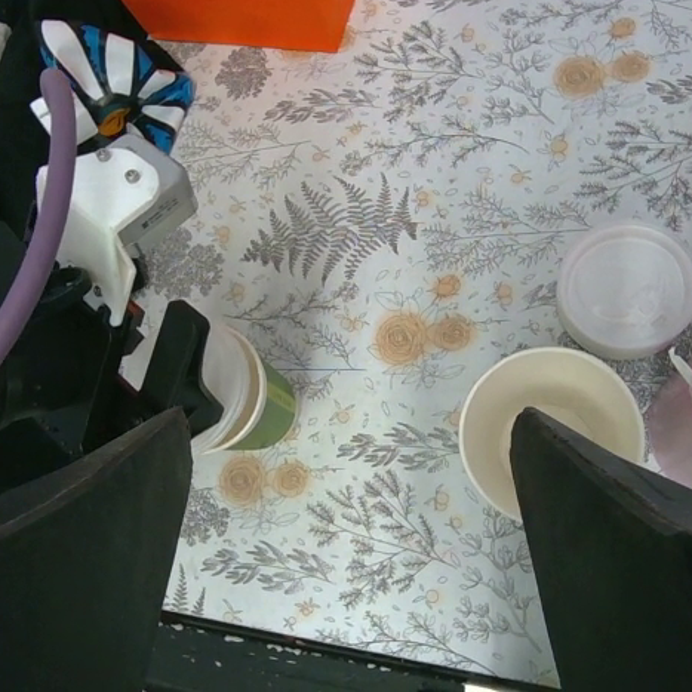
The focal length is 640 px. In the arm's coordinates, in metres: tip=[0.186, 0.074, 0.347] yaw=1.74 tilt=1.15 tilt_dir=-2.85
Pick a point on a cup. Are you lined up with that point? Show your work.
Cup: pixel (553, 380)
Going straight down, the gripper lands at: (476, 484)
Gap right in the picture ≈ 0.053 m
Gap up in the picture ≈ 0.045 m
Picture right, in the arm's axes = (cos(yaw), sin(yaw)) = (cos(1.74), sin(1.74)) = (-0.168, 0.986)
Picture up, in the arm's axes = (-sin(yaw), cos(yaw)) = (-0.986, -0.168)
Move = gap right × picture right + gap up × picture up = 0.053 × (-0.168, 0.986) + 0.045 × (-0.986, -0.168) = (-0.053, 0.045) m
Target = tip + move = (0.186, 0.074) + (-0.053, 0.045) = (0.133, 0.119) m
Length of the move = √((-0.053)² + 0.045²) = 0.070 m
Lined up (within 0.02 m)? 0.070 ≥ 0.02, so no
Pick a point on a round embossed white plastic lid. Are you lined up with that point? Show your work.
Round embossed white plastic lid: pixel (627, 288)
Going straight down, the gripper lands at: (476, 484)
Gap right in the picture ≈ 0.111 m
Gap up in the picture ≈ 0.128 m
Picture right, in the arm's axes = (cos(yaw), sin(yaw)) = (cos(1.74), sin(1.74)) = (-0.168, 0.986)
Picture up, in the arm's axes = (-sin(yaw), cos(yaw)) = (-0.986, -0.168)
Move = gap right × picture right + gap up × picture up = 0.111 × (-0.168, 0.986) + 0.128 × (-0.986, -0.168) = (-0.145, 0.088) m
Target = tip + move = (0.186, 0.074) + (-0.145, 0.088) = (0.041, 0.162) m
Length of the move = √((-0.145)² + 0.088²) = 0.170 m
Lined up (within 0.02 m)? 0.170 ≥ 0.02, so no
